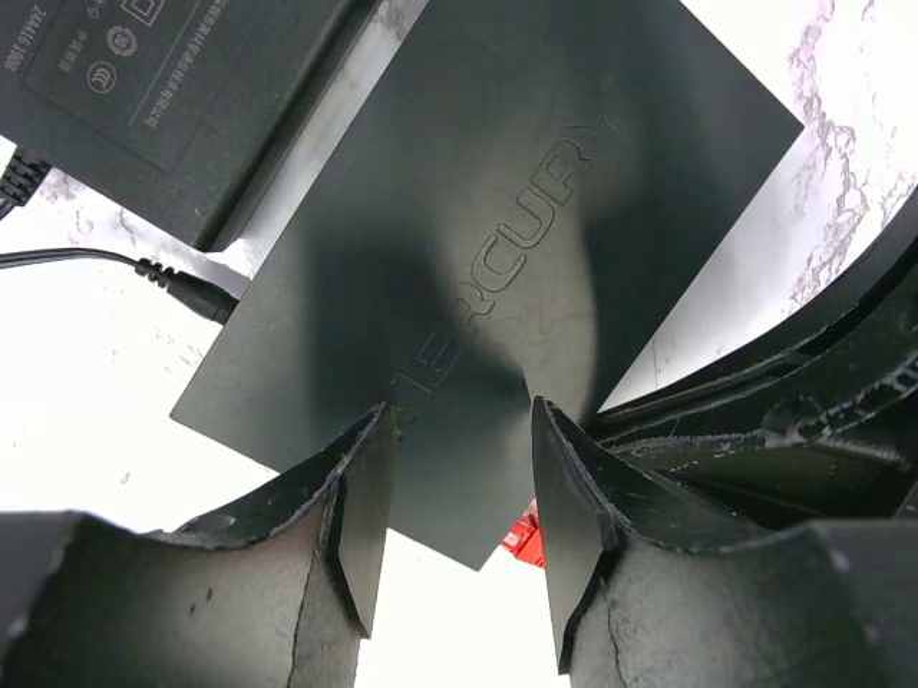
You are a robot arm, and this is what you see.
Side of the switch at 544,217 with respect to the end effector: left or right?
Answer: Right.
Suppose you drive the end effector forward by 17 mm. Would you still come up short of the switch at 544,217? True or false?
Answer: True.
